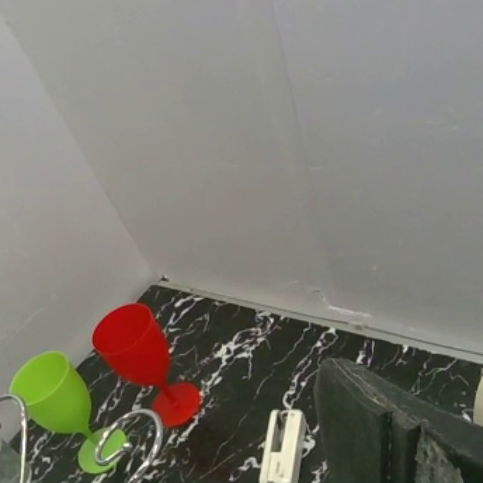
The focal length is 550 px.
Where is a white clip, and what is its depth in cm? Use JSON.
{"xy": [280, 450], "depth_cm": 64.2}
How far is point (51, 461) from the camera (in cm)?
80.1
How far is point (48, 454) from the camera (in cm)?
81.3
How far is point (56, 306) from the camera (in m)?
0.923
